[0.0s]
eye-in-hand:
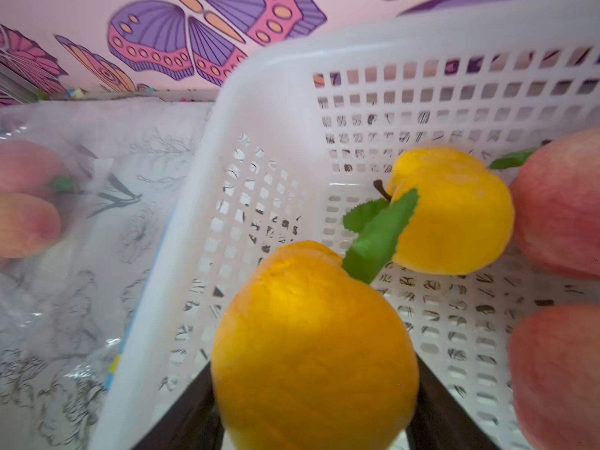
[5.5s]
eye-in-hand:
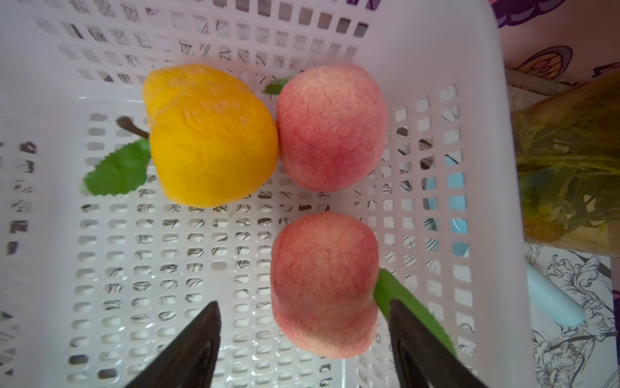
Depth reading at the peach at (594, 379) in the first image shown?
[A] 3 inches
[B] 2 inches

A

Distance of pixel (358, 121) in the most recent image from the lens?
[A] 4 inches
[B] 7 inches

A

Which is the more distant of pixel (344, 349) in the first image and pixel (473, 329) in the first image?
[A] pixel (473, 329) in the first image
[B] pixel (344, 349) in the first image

A

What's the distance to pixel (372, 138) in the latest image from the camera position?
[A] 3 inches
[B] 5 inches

B

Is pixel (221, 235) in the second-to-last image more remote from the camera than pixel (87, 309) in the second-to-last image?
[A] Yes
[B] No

B

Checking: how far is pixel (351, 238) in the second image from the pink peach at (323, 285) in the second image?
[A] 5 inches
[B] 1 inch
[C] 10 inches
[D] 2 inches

B

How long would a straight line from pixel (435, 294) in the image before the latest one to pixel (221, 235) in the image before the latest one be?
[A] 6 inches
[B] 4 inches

A

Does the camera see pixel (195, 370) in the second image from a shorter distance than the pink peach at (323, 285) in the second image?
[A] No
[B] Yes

B

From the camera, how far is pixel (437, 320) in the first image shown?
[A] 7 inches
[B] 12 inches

A

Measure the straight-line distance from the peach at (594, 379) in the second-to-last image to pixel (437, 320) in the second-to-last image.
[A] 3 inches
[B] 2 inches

A

